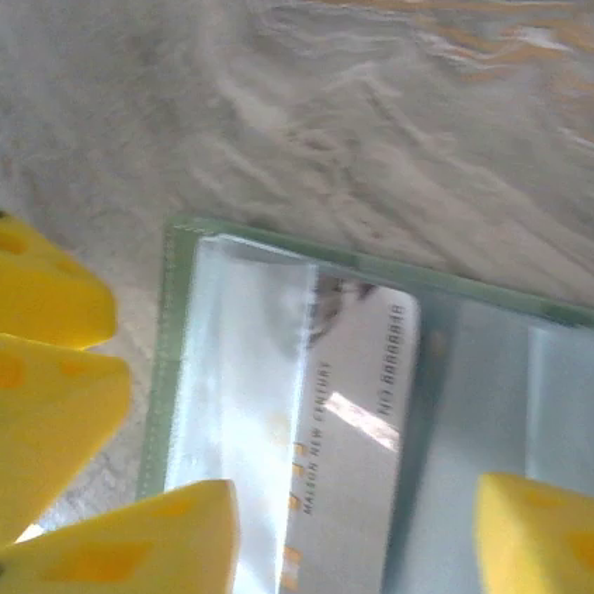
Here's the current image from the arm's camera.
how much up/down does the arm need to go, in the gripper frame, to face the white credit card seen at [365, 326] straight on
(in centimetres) Up 1 cm.
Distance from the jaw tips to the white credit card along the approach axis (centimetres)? 4 cm.
